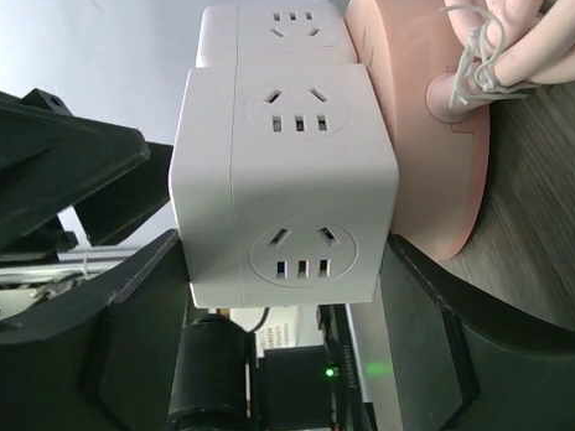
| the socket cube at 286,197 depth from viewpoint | 12.4 cm |
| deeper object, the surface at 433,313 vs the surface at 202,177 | The surface at 202,177 |
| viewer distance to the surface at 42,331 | 7.2 cm |
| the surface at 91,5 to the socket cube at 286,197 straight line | 41.5 cm |
